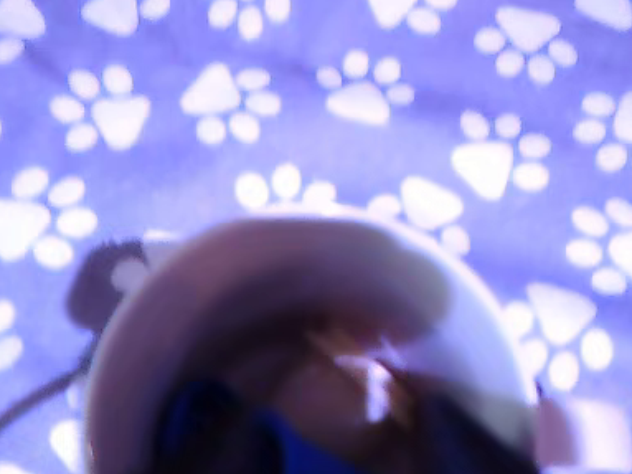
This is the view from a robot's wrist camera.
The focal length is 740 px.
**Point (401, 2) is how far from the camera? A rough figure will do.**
approximately 27 cm

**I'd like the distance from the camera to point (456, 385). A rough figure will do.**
approximately 16 cm

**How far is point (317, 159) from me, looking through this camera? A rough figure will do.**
approximately 24 cm

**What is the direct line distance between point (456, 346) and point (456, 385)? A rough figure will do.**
approximately 1 cm

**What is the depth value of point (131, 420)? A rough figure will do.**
approximately 14 cm

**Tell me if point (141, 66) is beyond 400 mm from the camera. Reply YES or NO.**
NO

